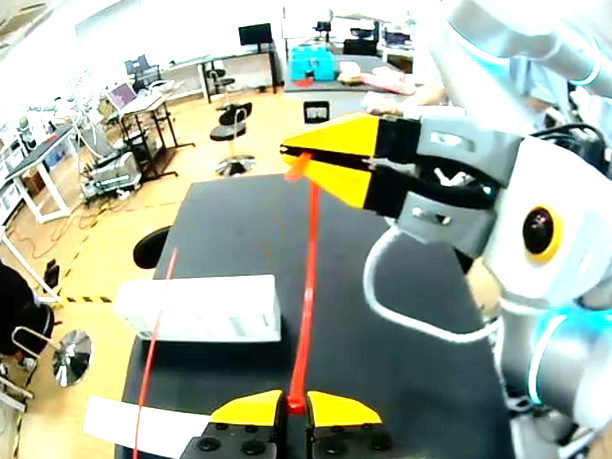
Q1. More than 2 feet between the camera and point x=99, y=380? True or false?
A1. true

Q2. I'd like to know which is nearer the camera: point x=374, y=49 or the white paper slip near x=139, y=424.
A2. the white paper slip near x=139, y=424

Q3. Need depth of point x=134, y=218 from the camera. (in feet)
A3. 6.7 feet

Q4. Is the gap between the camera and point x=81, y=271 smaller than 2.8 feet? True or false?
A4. false

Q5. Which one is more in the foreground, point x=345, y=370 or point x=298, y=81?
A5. point x=345, y=370

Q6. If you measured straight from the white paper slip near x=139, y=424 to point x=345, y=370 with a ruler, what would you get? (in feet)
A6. 1.1 feet

